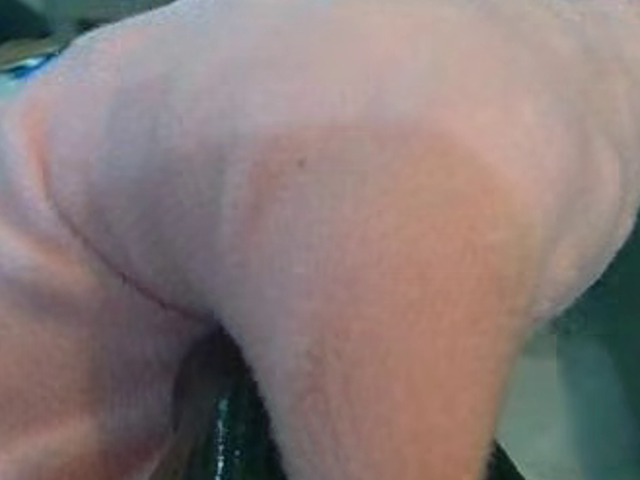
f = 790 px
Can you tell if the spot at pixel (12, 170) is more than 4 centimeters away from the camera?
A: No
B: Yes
B
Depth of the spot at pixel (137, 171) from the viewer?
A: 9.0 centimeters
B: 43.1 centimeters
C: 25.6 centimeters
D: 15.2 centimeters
A
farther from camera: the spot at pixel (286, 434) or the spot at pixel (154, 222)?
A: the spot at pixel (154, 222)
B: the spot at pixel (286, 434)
A
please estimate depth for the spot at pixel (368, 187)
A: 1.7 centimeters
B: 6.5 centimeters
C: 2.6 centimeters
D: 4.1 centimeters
B
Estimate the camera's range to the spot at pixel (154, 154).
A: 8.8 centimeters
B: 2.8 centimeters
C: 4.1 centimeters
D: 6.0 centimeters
A
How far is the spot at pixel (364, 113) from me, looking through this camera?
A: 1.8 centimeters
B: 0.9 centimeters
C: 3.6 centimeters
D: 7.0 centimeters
D
